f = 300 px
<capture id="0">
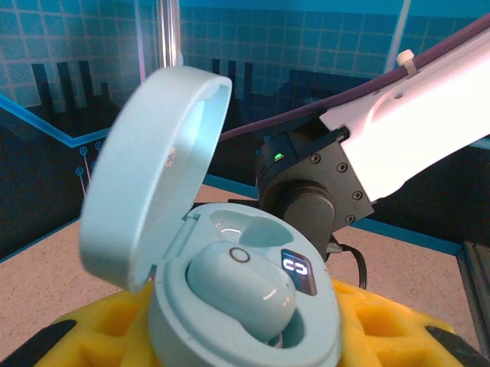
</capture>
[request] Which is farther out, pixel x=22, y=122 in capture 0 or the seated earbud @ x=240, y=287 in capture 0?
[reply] Pixel x=22, y=122 in capture 0 is further.
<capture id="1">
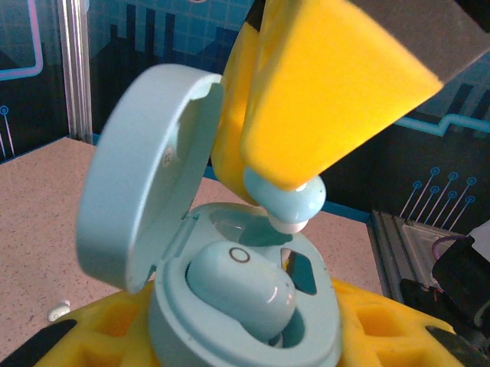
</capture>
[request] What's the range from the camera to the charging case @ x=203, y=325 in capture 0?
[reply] 4.6 centimeters or so.
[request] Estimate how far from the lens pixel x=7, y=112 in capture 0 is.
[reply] Pixel x=7, y=112 in capture 0 sits about 46.8 centimeters away.
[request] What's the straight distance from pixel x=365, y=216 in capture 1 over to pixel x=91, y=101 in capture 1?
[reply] Roughly 69.8 centimeters in a straight line.
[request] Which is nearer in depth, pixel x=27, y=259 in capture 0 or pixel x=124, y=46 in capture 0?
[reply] Pixel x=27, y=259 in capture 0 is nearer.
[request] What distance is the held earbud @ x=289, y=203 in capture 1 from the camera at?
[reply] 6.9 centimeters.
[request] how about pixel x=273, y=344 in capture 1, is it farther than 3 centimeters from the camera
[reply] yes
